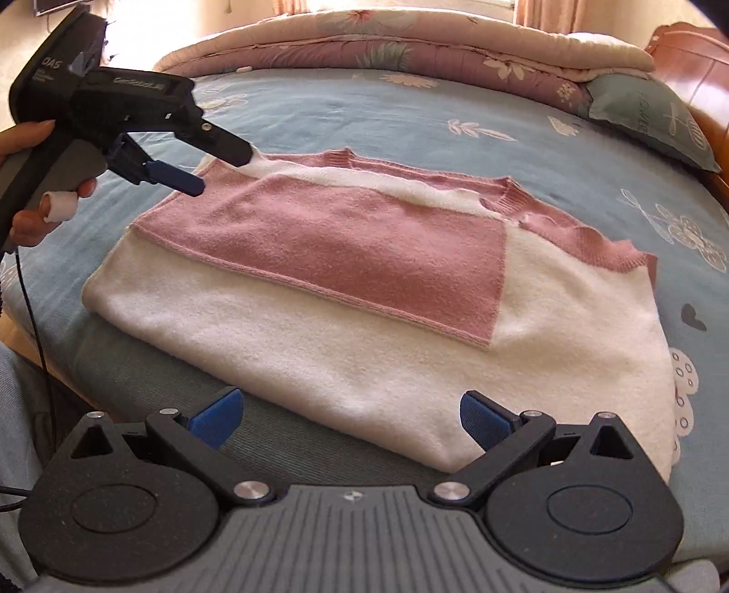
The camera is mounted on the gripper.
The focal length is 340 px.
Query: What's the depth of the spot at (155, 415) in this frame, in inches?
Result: 3.1 in
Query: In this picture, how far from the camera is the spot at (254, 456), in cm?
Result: 16.1 cm
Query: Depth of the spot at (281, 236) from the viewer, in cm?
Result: 23.7 cm
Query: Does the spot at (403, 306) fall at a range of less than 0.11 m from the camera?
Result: no
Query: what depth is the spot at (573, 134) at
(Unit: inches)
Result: 20.0 in
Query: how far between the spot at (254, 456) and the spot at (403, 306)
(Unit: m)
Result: 0.120 m
